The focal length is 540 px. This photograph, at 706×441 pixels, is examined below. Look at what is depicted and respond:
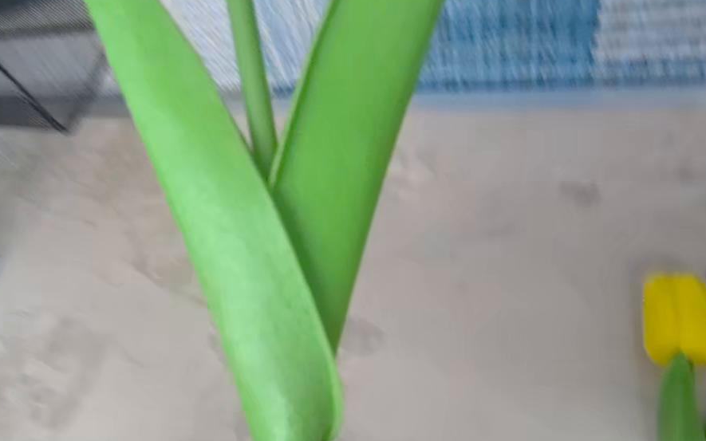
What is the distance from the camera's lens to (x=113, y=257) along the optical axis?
448mm

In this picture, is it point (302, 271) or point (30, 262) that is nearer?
point (302, 271)

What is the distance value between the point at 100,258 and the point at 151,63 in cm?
41.0

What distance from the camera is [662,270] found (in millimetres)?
321

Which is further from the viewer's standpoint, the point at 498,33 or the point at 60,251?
the point at 60,251

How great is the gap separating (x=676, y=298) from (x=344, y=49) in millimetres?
250

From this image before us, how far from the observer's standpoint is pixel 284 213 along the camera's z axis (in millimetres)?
90

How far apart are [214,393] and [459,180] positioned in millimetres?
218

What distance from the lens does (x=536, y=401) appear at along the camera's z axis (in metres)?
0.297

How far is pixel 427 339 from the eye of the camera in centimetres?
33.1

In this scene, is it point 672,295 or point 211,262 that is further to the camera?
point 672,295

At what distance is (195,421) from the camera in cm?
34.0

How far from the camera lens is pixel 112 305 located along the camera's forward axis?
416 millimetres

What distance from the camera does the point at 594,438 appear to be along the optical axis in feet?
0.921

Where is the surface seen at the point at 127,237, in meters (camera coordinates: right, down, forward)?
(-0.201, 0.015, 0.456)

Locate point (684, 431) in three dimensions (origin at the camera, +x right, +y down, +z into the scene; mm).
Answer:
(146, 90, 253)

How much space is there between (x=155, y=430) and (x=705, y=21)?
1.422ft

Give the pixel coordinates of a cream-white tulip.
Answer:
(248, 46)
